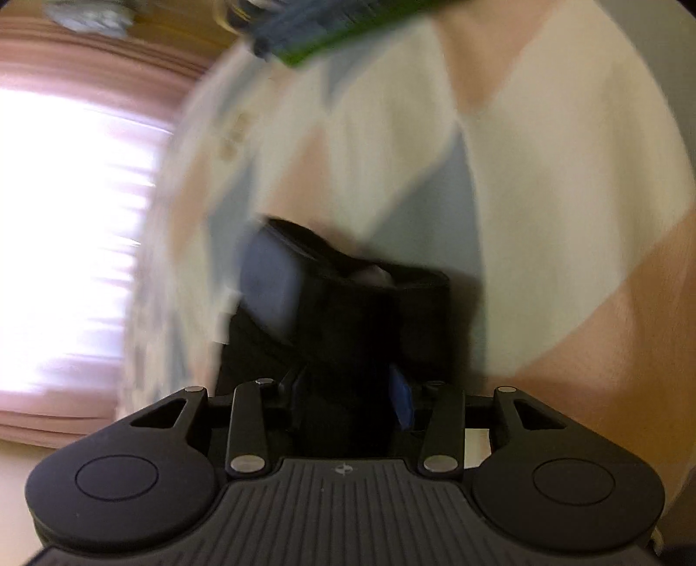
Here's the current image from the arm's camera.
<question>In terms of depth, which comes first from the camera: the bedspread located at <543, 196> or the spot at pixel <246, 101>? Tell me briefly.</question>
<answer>the bedspread located at <543, 196></answer>
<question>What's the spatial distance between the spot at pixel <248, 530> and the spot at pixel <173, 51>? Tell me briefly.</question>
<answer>Around 202.7 centimetres, point to point.</answer>
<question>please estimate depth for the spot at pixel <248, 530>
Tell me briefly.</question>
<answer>Roughly 4.0 centimetres from the viewpoint.</answer>
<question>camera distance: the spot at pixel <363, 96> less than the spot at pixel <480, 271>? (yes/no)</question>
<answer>no</answer>
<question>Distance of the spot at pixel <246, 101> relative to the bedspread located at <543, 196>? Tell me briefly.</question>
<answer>About 42.8 centimetres apart.</answer>
